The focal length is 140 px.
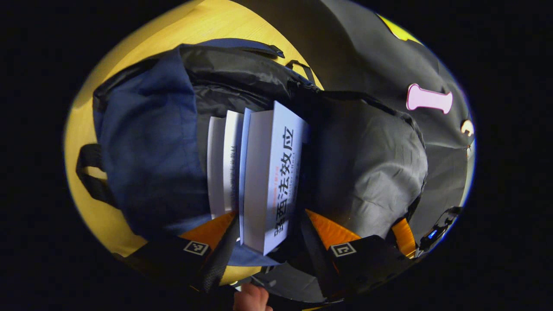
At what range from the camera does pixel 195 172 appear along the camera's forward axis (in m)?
0.137

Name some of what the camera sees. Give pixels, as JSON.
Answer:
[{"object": "schoolbag", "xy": [147, 142]}]

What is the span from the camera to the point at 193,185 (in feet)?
0.444

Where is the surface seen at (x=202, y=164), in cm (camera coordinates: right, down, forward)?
(-8.5, 1.0, 14.2)

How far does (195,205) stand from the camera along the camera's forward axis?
13.6cm

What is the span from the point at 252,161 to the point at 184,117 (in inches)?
3.80

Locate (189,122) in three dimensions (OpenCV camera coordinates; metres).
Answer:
(-0.096, -0.044, 0.125)

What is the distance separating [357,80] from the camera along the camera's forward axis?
0.341m

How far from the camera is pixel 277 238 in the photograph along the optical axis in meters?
0.126

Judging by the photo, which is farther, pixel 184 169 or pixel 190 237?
pixel 184 169

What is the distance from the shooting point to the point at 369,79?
1.003 ft

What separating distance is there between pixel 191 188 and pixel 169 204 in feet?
0.124

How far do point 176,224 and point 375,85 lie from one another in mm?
634

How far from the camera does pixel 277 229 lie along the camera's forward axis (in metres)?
0.123

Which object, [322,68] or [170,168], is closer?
[170,168]

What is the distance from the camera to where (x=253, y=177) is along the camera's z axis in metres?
0.110

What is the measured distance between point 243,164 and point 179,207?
10.7 cm

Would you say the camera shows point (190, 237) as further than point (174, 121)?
No
